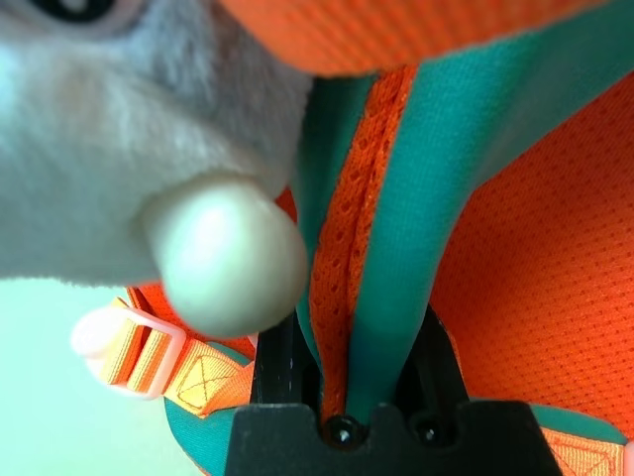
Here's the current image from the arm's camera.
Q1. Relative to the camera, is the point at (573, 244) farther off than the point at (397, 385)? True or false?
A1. true

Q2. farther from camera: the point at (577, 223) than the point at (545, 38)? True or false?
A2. true

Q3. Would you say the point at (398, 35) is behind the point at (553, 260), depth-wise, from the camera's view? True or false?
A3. false

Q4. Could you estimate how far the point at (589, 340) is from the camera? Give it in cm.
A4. approx. 11.3 cm

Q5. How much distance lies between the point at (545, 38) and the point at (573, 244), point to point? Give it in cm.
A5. approx. 8.9 cm

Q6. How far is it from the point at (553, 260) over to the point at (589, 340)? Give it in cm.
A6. approx. 2.5 cm

